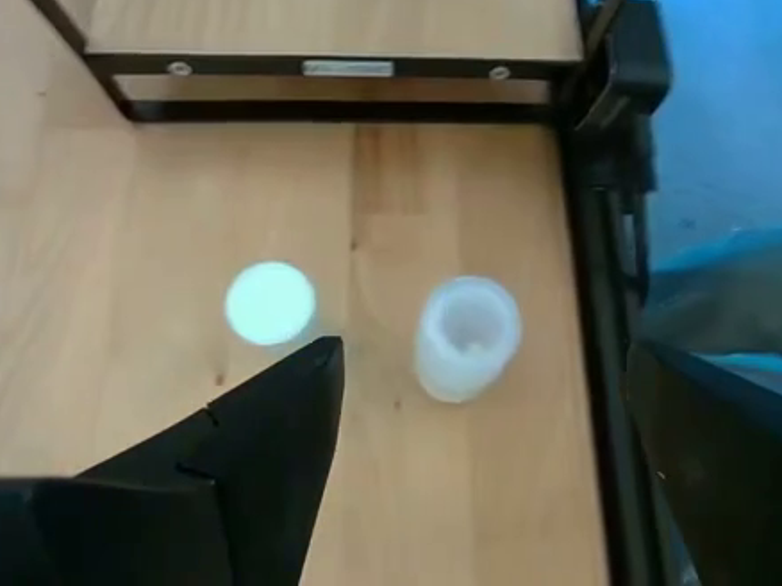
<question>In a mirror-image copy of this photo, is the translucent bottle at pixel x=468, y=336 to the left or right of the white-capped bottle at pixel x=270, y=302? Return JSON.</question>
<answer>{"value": "left"}</answer>
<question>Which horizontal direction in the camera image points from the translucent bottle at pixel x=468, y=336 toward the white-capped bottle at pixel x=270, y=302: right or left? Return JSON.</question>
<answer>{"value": "left"}</answer>
